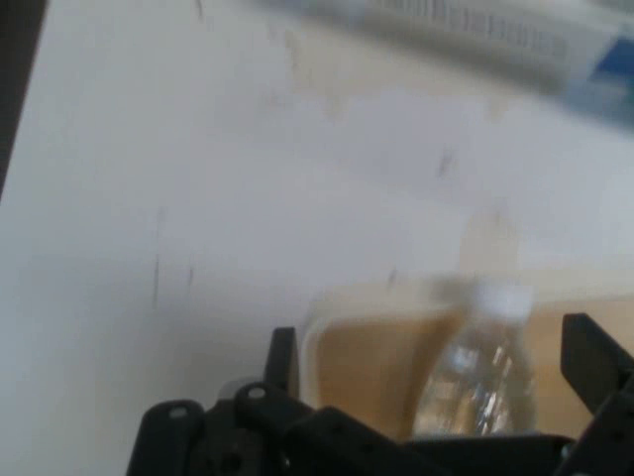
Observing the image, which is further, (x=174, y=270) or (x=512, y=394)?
(x=174, y=270)

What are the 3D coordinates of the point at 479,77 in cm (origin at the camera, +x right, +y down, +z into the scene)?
(10.0, -9.8, 37.0)

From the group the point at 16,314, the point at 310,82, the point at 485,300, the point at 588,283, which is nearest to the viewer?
the point at 485,300

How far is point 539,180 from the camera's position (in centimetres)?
36.3

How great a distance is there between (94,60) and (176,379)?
225 mm

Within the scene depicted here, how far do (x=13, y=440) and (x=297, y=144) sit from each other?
28.5cm

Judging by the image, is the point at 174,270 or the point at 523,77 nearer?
the point at 523,77

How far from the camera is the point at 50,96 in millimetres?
423

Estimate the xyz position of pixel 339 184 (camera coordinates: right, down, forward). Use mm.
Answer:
(14, -34, 385)

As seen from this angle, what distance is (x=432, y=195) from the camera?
37.5cm

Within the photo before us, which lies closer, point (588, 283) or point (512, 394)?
point (512, 394)

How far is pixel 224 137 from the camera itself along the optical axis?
0.400m

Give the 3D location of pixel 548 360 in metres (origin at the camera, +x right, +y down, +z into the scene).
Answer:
(0.136, 0.073, 0.356)

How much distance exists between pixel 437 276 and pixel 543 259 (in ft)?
0.207

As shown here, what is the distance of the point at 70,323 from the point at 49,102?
0.155 m

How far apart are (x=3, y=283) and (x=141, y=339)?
4.31 inches

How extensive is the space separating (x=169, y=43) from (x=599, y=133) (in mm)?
280

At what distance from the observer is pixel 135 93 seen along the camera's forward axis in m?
0.411

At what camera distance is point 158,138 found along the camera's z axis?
40.8 centimetres

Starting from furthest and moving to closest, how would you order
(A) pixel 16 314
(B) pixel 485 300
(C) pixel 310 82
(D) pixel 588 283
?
(A) pixel 16 314, (C) pixel 310 82, (D) pixel 588 283, (B) pixel 485 300

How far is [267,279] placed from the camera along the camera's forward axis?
393mm

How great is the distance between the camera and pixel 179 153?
1.329 feet

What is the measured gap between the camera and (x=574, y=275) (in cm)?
35.9
